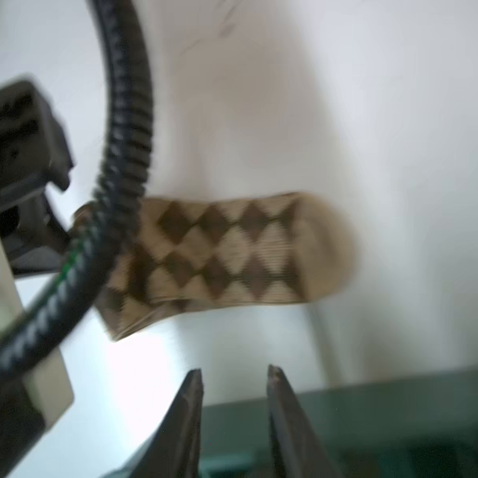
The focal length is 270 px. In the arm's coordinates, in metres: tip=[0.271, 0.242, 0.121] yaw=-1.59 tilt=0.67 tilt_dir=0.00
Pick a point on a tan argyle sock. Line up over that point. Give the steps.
Tan argyle sock: pixel (265, 249)
Spot straight below the gripper: (233, 334)
Error right in the image: about 0.026 m
Error up in the image: about 0.061 m
Image right, in the arm's axes = (cos(yaw), sin(yaw)) = (cos(-1.59), sin(-1.59)) = (-0.019, -1.000)
Image up, in the arm's axes = (-sin(yaw), cos(yaw)) = (1.000, -0.019)
Move = error right * image right + error up * image up = 0.026 * (-0.019, -1.000) + 0.061 * (1.000, -0.019) = (0.061, -0.027) m
New position = tip + move = (0.271, 0.242) + (0.061, -0.027) = (0.332, 0.215) m
Length of the move = sqrt(0.061^2 + (-0.027)^2) = 0.067 m
Lined up before the move (within 0.02 m)? 0.067 >= 0.02, so no
